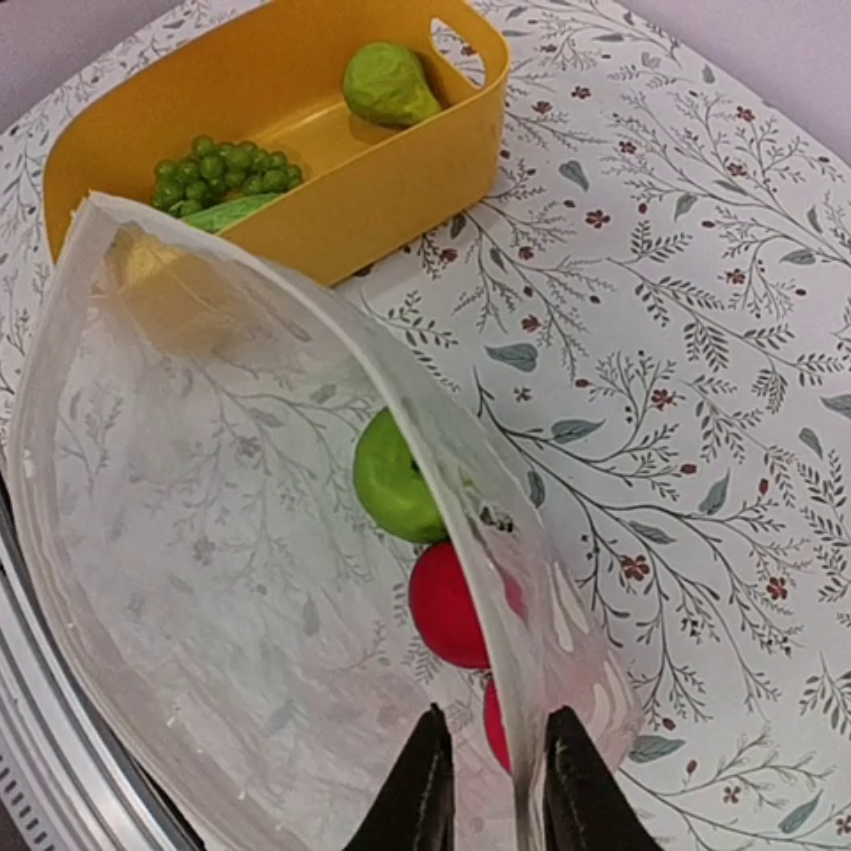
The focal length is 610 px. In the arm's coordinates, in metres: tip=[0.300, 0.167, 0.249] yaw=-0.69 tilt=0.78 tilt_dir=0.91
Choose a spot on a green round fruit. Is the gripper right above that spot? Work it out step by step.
Green round fruit: pixel (392, 491)
Going straight down, the gripper lands at: (510, 658)
Offset right in the picture ≈ -0.054 m
Offset up in the picture ≈ 0.084 m
Picture right, in the arm's axes = (cos(yaw), sin(yaw)) = (cos(-0.69), sin(-0.69)) = (0.771, -0.637)
Picture up, in the arm's axes = (-sin(yaw), cos(yaw)) = (0.637, 0.771)
Move = offset right × picture right + offset up × picture up = -0.054 × (0.771, -0.637) + 0.084 × (0.637, 0.771) = (0.012, 0.099) m
New position = tip + move = (0.300, 0.167) + (0.012, 0.099) = (0.312, 0.266) m
Distance to move = √(0.012² + 0.099²) = 0.100 m
Lined up (within 0.02 m)? 0.100 ≥ 0.02, so no
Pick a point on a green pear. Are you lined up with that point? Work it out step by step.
Green pear: pixel (385, 78)
Going straight down, the gripper lands at: (510, 658)
Offset right in the picture ≈ -0.076 m
Offset up in the picture ≈ 0.392 m
Picture right, in the arm's axes = (cos(yaw), sin(yaw)) = (cos(-0.69), sin(-0.69)) = (0.771, -0.637)
Picture up, in the arm's axes = (-sin(yaw), cos(yaw)) = (0.637, 0.771)
Move = offset right × picture right + offset up × picture up = -0.076 × (0.771, -0.637) + 0.392 × (0.637, 0.771) = (0.191, 0.351) m
New position = tip + move = (0.300, 0.167) + (0.191, 0.351) = (0.491, 0.518) m
Distance to move = √(0.191² + 0.351²) = 0.400 m
Lined up (within 0.02 m)? 0.400 ≥ 0.02, so no
